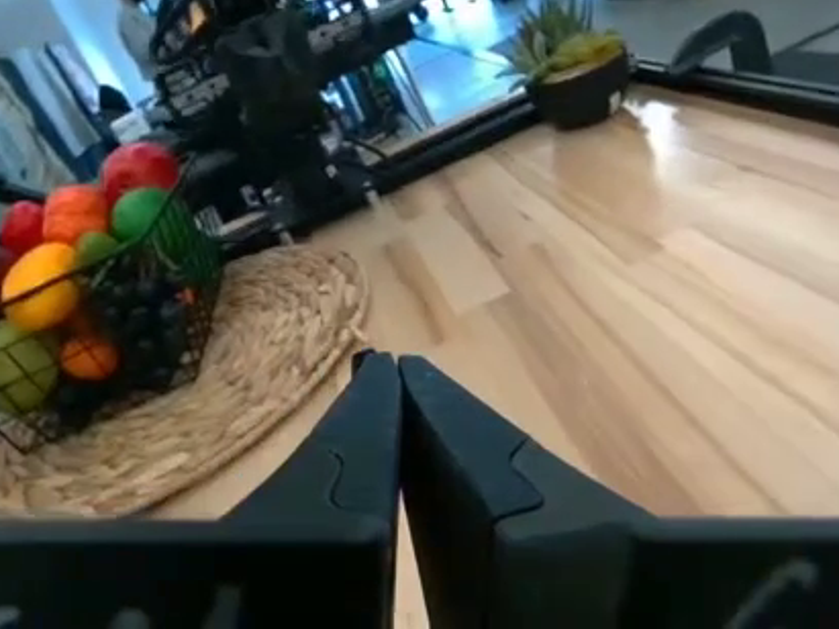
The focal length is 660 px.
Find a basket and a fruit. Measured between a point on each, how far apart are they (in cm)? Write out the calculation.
Basket: pixel (47, 380), depth ≈ 51.0 cm
Fruit: pixel (43, 309), depth ≈ 47.6 cm
Offset in the image plane ≈ 5.9 cm
Depth offset = 51.0 − 47.6 = 3.4 cm
Total distance = √(offset in the image plane² + depth offset²) = √(5.9² + 3.4²) = 6.8 cm
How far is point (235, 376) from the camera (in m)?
0.495
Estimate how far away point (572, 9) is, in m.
0.681
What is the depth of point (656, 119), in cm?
60.1
